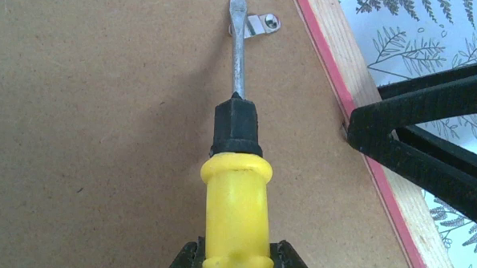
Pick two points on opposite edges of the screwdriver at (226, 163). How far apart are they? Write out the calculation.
Physical size ≈ 1.6 cm
Opposite edges: (204, 163), (268, 163)
Size in pixels = 268 - 204 = 64 px
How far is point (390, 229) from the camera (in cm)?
13.9
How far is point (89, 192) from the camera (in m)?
0.102
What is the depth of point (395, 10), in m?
0.176
